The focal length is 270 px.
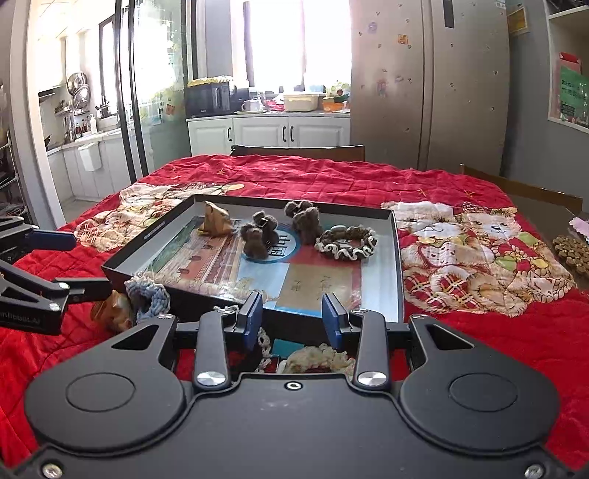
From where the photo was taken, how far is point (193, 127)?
2074 mm

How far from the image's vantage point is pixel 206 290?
28.0 centimetres

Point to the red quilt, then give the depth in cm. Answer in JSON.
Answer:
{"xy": [479, 332], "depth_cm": 21.1}

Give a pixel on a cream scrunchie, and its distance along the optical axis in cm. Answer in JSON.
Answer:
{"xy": [320, 359], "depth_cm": 19.4}

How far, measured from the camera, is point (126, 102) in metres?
1.54

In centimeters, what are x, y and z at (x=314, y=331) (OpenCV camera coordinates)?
(1.7, 7.9, 20.6)

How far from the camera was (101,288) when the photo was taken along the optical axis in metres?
0.17

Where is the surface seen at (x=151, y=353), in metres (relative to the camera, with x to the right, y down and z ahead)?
(-0.037, 0.032, 0.060)

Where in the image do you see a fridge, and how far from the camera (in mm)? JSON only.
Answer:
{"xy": [427, 85], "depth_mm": 1153}

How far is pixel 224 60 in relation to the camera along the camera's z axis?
82.16 inches

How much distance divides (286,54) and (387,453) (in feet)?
8.29

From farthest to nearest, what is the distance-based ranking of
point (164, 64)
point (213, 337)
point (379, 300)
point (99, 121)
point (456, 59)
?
point (99, 121) → point (164, 64) → point (456, 59) → point (379, 300) → point (213, 337)

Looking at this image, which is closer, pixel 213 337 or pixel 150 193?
pixel 213 337

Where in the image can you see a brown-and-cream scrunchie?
(346, 241)

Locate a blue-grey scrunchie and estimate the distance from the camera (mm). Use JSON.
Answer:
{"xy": [147, 291], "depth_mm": 226}

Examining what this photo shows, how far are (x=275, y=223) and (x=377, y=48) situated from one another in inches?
51.83

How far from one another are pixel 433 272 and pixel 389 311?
11.1cm

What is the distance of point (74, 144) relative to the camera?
94.58 inches

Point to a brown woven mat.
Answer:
(571, 251)

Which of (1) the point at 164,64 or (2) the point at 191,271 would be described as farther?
(1) the point at 164,64

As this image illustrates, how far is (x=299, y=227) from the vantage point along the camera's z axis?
0.34 m

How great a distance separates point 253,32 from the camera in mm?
1982

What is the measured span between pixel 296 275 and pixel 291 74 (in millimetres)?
2270
